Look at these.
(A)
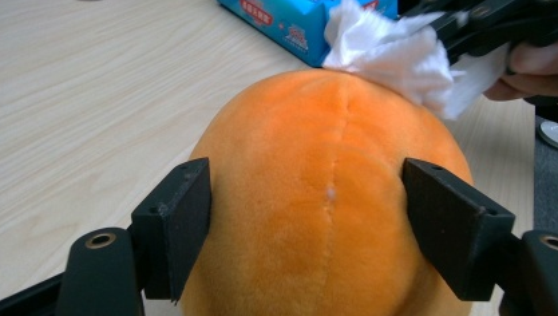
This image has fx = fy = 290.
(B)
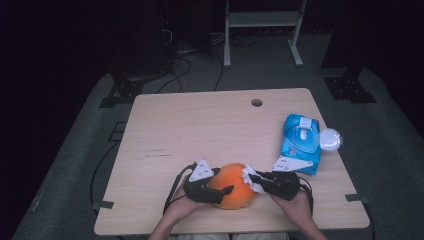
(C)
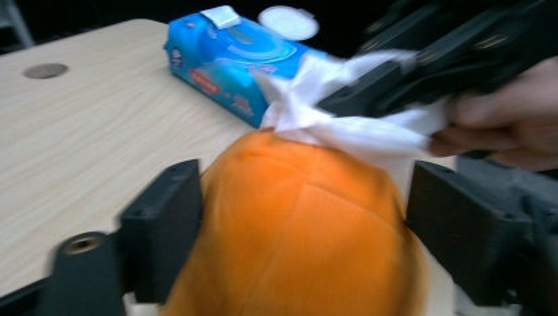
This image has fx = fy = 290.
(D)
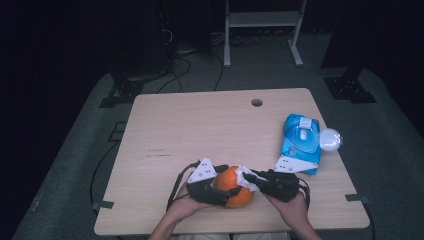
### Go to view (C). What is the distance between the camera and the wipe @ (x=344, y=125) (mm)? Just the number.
102

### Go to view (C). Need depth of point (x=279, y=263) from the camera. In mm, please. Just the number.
79

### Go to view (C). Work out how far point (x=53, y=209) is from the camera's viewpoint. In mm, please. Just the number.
226

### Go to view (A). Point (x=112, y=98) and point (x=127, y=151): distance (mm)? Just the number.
67

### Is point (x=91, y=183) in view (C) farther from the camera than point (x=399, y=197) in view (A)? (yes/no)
Yes.

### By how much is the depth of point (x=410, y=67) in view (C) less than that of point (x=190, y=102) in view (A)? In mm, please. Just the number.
131

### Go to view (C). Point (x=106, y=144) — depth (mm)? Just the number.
287

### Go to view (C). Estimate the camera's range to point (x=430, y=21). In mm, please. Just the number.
140

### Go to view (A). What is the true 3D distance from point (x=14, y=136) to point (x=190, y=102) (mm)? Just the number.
124

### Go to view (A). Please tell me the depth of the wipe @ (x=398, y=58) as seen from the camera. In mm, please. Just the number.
116

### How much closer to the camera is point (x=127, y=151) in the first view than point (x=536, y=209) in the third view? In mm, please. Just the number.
958

